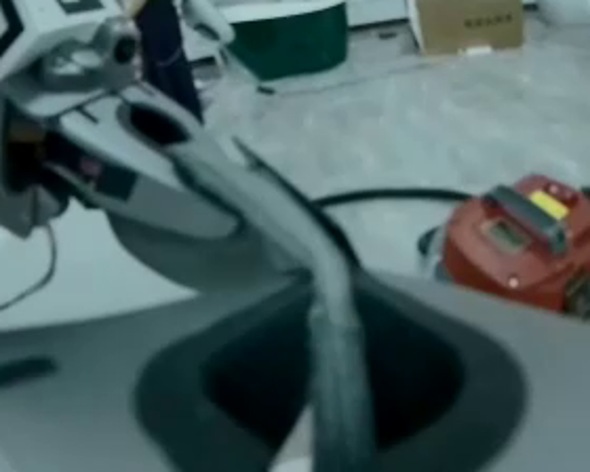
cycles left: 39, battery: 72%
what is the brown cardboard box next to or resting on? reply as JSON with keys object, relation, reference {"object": "brown cardboard box", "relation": "on", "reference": "floor"}
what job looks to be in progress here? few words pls working at a dark opening with a hose-like tool
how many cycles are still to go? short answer 39 cycles
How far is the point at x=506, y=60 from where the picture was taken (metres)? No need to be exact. The estimated depth of the point at x=506, y=60 from the camera is 1.6 m.
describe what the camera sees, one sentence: A grey hose-like tube reaches down over a dark diamond-shaped opening in a grey surface, with white machinery at the left, a red machine at the right, and a green container and a cardboard box in the background.
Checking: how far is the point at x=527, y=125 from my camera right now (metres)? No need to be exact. In this image, the depth of the point at x=527, y=125 is roughly 1.1 m.
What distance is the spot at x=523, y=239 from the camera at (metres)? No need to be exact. The photo places the spot at x=523, y=239 at a depth of 0.4 m.
